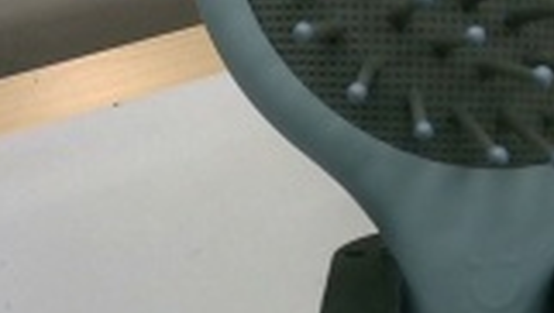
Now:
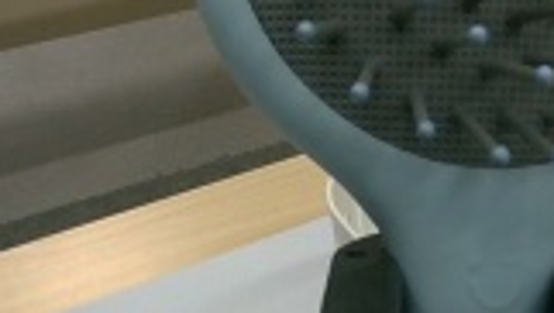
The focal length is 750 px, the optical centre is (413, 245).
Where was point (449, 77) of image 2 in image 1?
moved
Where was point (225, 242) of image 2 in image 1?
hidden
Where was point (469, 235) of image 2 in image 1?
moved
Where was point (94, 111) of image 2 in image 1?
[141, 4]
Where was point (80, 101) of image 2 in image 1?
out of view
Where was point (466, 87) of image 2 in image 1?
moved
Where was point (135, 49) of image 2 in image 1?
out of view
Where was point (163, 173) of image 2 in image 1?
hidden
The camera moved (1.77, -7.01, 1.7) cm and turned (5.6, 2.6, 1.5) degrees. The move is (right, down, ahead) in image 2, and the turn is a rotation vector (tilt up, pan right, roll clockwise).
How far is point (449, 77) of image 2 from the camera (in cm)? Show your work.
In image 1: it moved, so can't triangulate
Estimated depth ≈ 8.1 cm
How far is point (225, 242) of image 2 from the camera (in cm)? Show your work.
In image 1: hidden, so can't triangulate
Estimated depth ≈ 43.4 cm
